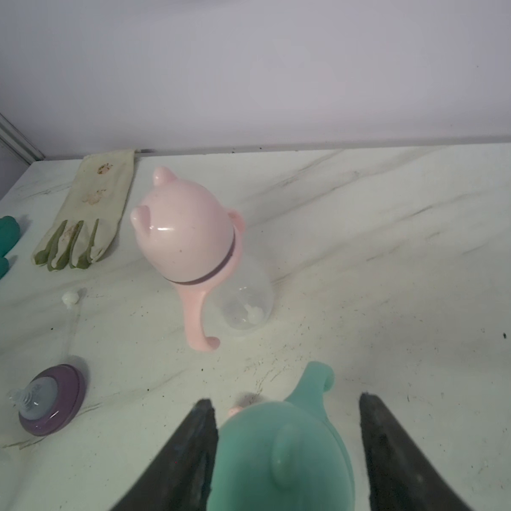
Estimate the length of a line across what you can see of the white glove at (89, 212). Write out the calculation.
True size ≈ 23.8 cm
Edges: (60, 268), (124, 149)
Size in the image = √((124 − 60)² + (268 − 149)²) = 135 px
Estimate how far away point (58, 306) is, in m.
0.410
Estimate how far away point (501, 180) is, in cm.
36.1
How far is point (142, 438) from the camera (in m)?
0.293
